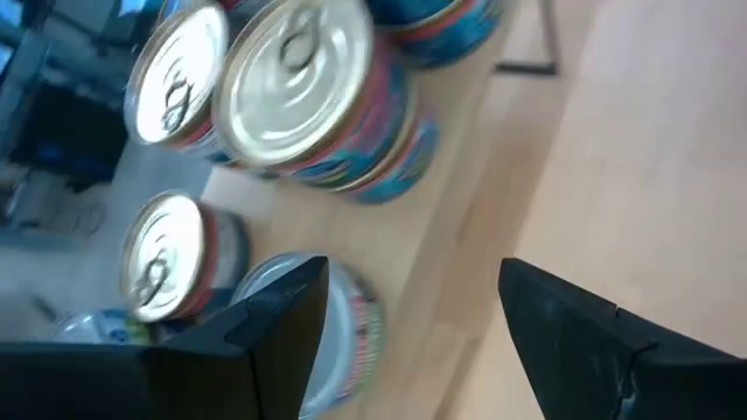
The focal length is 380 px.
What lateral offset separates the tuna tin at (x=184, y=261) from the gripper's fingertips (inches)? Just the number. Use signs: + is right. Answer: -5.1
If the gripper were to line up with the silver-topped tin at (x=177, y=69), would it shift left or right? Answer: left
Approach-axis distance from fingertips to the silver-topped tin at (x=177, y=69), please. In inches, please. Just the number. Answer: 5.0
